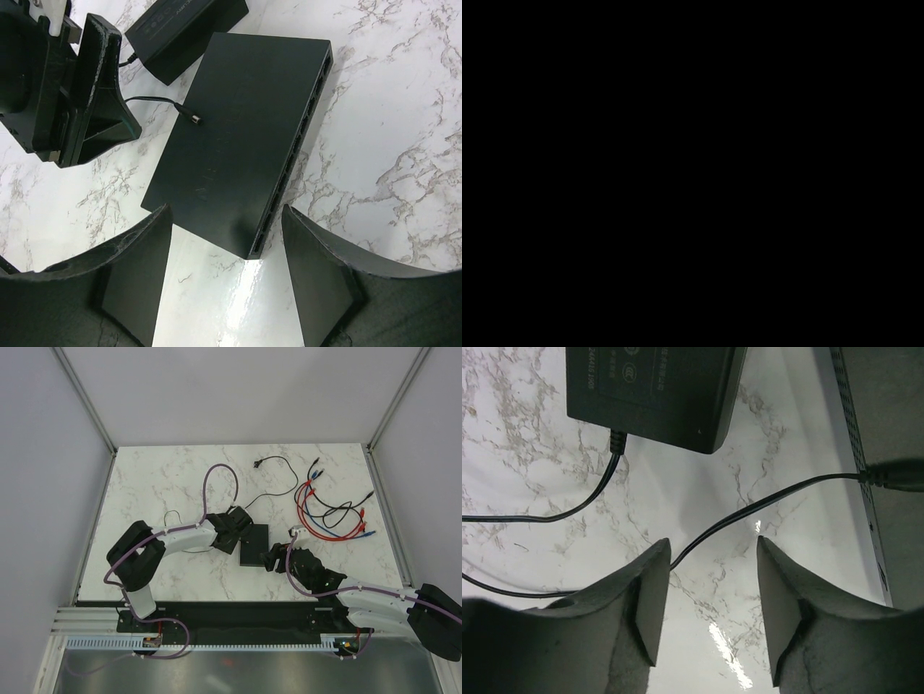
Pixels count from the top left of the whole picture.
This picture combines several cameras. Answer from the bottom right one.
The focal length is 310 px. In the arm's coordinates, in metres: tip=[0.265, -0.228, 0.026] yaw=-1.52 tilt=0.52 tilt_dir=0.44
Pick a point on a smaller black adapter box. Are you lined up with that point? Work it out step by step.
Smaller black adapter box: pixel (657, 374)
Spot straight below the gripper: (718, 531)
Error right in the image: about -0.012 m
Error up in the image: about 0.077 m
Image right, in the arm's axes = (cos(yaw), sin(yaw)) = (cos(-1.52), sin(-1.52)) = (0.051, -0.999)
Image up, in the arm's axes = (-sin(yaw), cos(yaw)) = (0.999, 0.051)
Move = error right * image right + error up * image up = -0.012 * (0.051, -0.999) + 0.077 * (0.999, 0.051) = (0.076, 0.016) m
New position = tip + move = (0.265, -0.228) + (0.076, 0.016) = (0.341, -0.212) m
Distance to move = sqrt(0.076^2 + 0.016^2) = 0.078 m
Lined up (within 0.02 m)? 0.078 >= 0.02, so no
